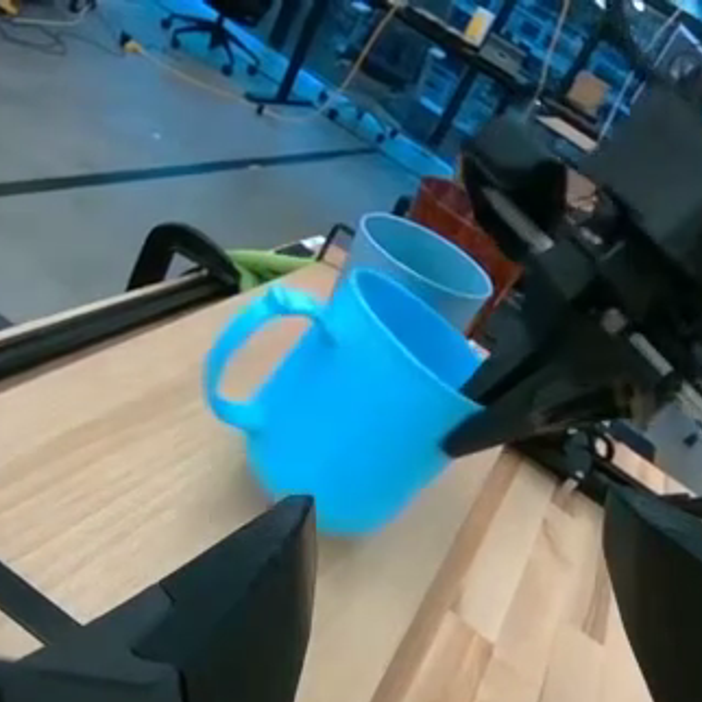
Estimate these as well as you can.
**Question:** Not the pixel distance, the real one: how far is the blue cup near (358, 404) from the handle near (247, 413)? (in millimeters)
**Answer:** 47 mm

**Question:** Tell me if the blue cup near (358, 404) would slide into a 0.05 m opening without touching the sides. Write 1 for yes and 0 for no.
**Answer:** 0

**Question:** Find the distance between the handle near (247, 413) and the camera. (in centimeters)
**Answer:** 28.4 cm

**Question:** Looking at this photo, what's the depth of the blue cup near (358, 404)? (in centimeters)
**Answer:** 27.1 cm

